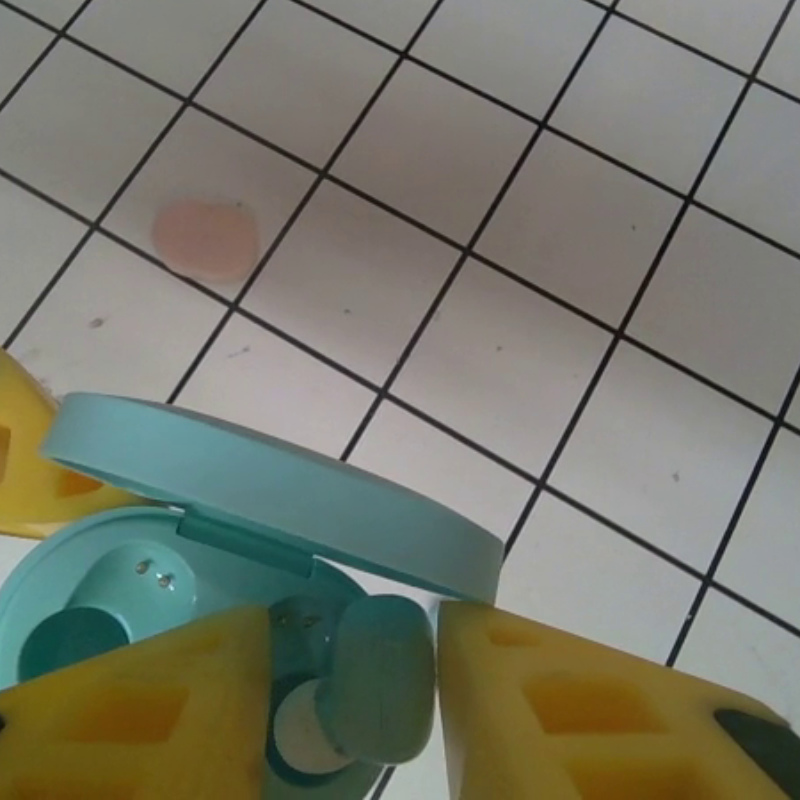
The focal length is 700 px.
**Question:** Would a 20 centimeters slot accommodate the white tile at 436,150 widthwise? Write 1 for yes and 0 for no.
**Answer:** 1

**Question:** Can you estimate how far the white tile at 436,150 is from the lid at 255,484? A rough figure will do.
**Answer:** 39 centimeters

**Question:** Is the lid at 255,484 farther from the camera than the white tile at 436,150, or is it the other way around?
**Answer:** The white tile

